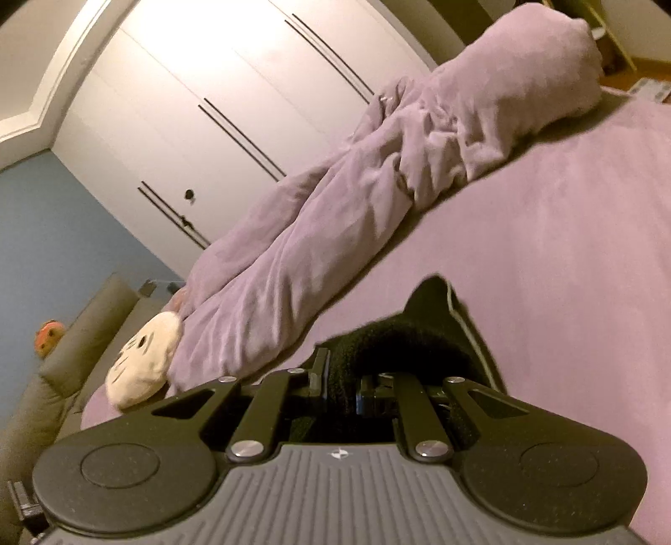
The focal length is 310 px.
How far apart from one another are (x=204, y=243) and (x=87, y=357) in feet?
4.235

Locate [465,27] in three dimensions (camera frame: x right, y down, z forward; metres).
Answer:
(1.328, -2.723, 2.295)

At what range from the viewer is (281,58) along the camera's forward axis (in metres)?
1.544

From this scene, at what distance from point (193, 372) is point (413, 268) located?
1.615 ft

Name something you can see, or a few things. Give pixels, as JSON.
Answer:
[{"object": "black garment", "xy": [420, 331]}]

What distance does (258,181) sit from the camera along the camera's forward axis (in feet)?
6.573

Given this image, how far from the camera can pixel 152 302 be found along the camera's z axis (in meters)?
1.815

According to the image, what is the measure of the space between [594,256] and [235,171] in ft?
6.938

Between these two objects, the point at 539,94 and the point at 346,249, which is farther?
the point at 346,249

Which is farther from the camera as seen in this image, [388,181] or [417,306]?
[388,181]

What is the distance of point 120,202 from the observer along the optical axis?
2.032 meters

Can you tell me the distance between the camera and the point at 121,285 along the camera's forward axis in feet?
5.303

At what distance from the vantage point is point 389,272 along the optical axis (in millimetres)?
487

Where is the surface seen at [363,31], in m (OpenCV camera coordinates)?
(0.136, -1.536, 1.445)

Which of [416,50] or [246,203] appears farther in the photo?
[246,203]

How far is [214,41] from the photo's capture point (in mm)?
1437

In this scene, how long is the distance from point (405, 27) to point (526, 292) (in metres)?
1.974

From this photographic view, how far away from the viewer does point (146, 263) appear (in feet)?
7.154
